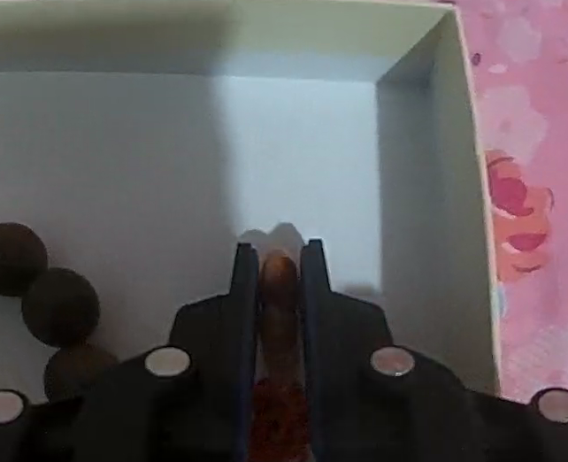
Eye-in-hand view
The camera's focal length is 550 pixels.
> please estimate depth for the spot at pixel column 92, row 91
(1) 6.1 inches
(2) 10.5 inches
(1) 6.1 inches
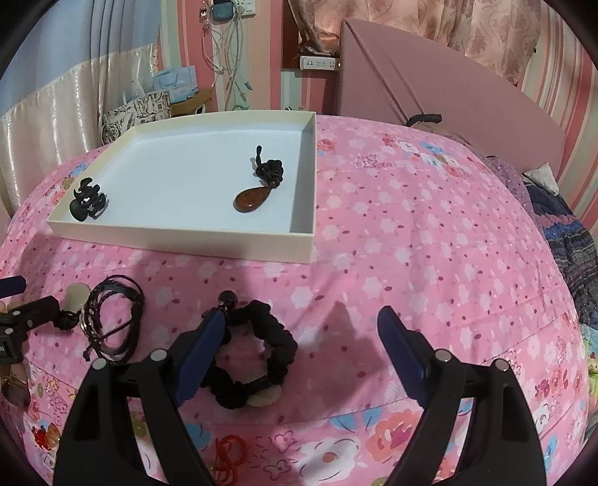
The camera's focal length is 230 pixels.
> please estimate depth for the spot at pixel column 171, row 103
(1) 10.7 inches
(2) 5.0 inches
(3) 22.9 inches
(3) 22.9 inches
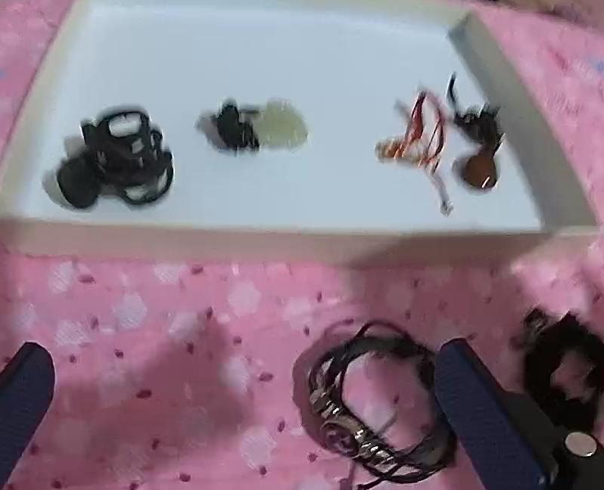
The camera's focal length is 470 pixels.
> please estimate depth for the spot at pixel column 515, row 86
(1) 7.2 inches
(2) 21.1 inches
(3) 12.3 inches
(3) 12.3 inches
